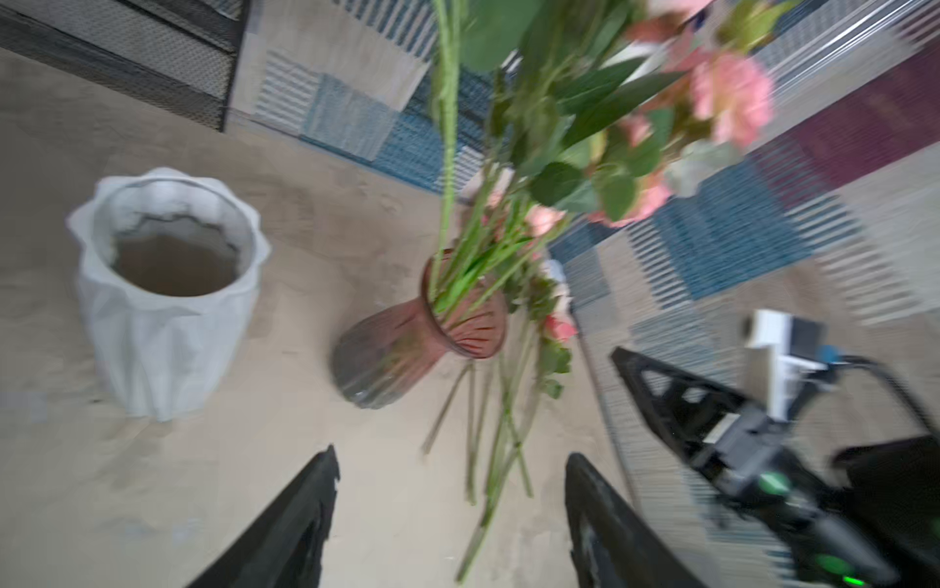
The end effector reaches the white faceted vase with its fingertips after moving 160 millimetres to the left, 30 millimetres up and 120 millimetres forward.
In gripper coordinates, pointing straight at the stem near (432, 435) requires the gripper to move down.
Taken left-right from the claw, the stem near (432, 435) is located 23 millimetres to the left.
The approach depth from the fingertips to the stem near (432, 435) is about 262 millimetres.
